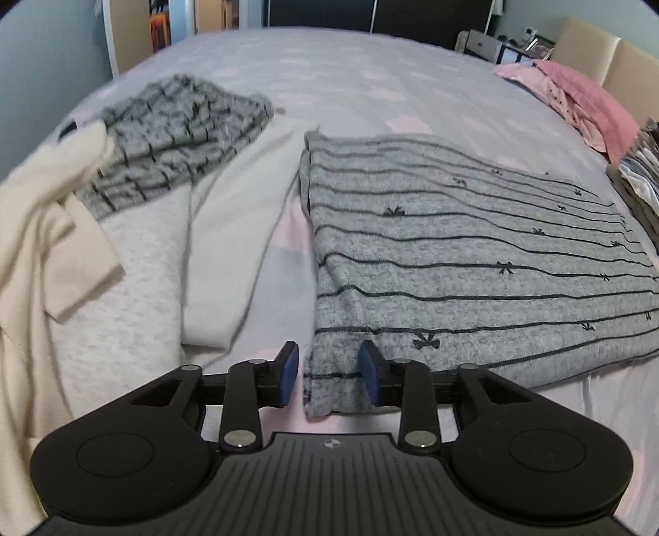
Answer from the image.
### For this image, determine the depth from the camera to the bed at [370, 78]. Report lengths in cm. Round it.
54 cm

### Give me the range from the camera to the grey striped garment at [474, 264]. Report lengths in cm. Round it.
22 cm

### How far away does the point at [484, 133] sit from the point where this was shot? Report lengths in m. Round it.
0.44 m

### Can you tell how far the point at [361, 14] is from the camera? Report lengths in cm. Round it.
140 cm

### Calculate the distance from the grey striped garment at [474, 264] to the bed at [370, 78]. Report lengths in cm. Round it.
52 cm

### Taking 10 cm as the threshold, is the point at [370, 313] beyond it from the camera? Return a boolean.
true

